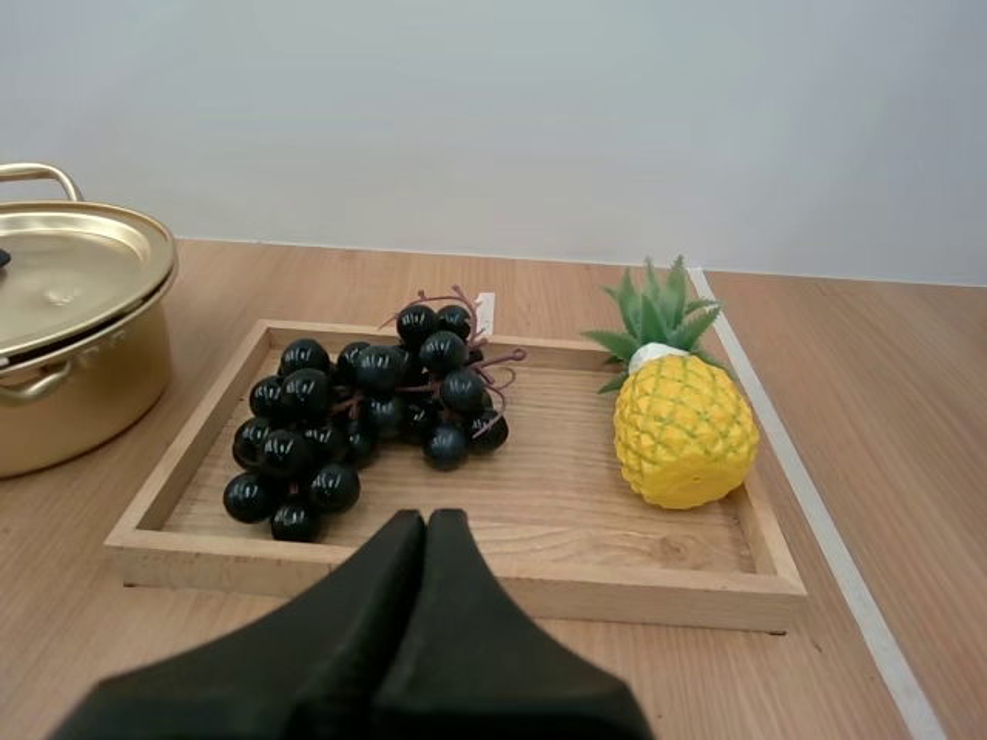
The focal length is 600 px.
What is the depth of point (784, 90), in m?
0.399
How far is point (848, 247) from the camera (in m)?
0.464
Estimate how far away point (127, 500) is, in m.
0.266
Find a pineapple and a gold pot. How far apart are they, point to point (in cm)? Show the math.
Pineapple: pixel (683, 420), depth ≈ 23.5 cm
Gold pot: pixel (90, 270), depth ≈ 28.9 cm
Offset across the image ≈ 27.9 cm
Depth offset = 28.9 - 23.5 = 5.4 cm
Straight-line distance = √(offset across the image² + depth offset²) = √(27.9² + 5.4²) = 28.4 cm
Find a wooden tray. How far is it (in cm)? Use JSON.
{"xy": [577, 548], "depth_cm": 24.7}
